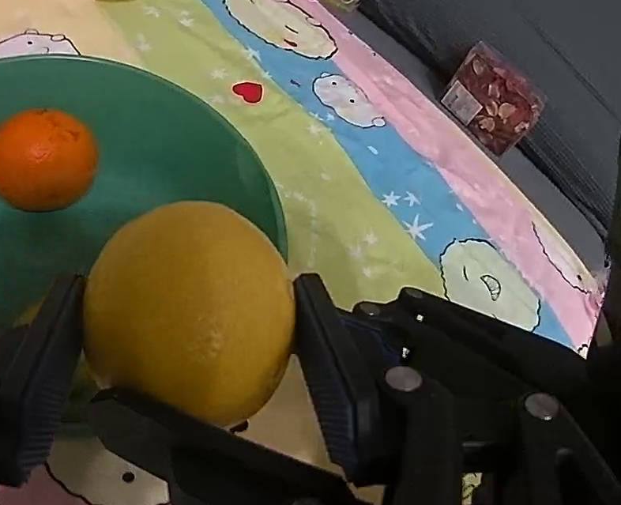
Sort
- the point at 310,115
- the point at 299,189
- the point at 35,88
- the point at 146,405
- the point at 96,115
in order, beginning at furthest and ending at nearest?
the point at 310,115
the point at 299,189
the point at 96,115
the point at 35,88
the point at 146,405

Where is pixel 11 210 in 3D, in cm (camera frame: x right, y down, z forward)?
(-17.4, -2.0, 24.5)

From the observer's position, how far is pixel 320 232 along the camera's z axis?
1.155 ft

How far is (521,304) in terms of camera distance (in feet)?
1.359

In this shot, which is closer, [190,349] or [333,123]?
[190,349]

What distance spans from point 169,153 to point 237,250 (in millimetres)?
191

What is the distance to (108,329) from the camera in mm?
96

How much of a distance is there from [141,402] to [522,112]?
60.2 cm

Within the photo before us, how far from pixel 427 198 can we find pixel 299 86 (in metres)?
0.166

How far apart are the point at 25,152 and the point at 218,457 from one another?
0.200 metres

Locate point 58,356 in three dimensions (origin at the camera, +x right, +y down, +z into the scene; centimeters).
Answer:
(-4.9, 2.3, 8.8)

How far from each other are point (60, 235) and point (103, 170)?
5.3cm

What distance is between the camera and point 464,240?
0.437 m

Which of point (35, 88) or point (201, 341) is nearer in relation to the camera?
point (201, 341)

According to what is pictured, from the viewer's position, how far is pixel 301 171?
38.2 centimetres

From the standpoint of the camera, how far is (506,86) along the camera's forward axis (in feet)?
1.843

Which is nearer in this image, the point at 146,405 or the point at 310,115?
the point at 146,405

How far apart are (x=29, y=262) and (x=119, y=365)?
0.182 m

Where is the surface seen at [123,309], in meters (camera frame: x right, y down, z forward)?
(-0.038, 0.013, 0.096)

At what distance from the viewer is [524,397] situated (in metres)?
0.086

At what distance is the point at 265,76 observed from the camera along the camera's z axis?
444 millimetres

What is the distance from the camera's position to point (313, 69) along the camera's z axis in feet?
1.646

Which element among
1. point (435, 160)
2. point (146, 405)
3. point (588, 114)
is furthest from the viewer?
point (588, 114)
